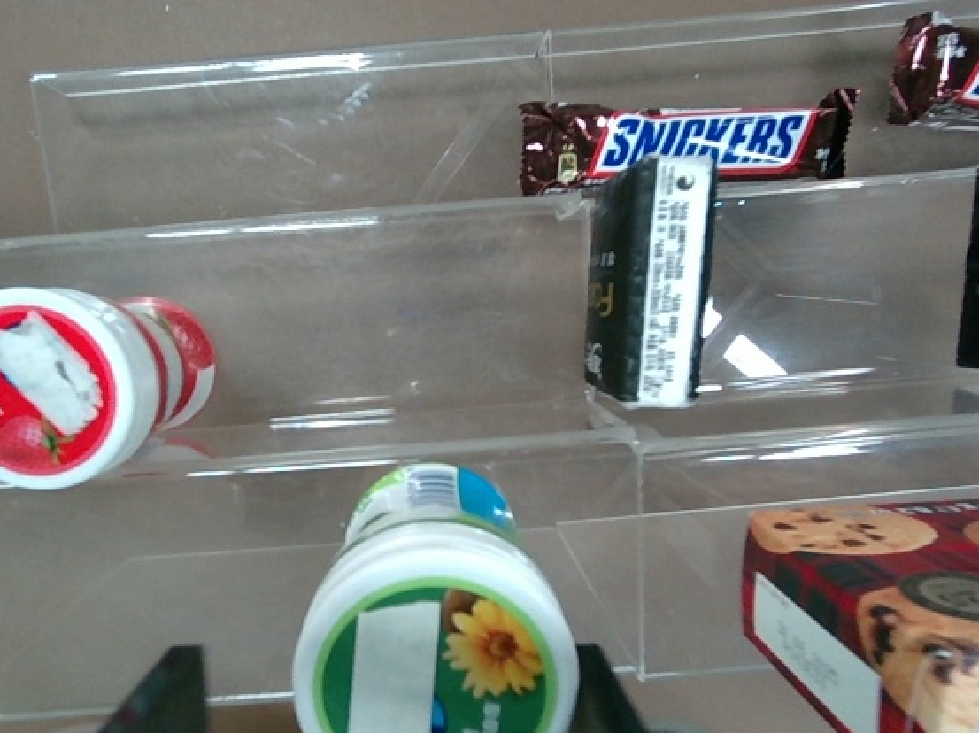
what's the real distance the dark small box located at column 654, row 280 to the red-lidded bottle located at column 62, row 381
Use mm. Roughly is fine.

169 mm

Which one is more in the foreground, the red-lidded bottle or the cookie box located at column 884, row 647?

The cookie box

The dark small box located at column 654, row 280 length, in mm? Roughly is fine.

74 mm

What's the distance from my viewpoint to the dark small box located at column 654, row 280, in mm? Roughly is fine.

204 mm

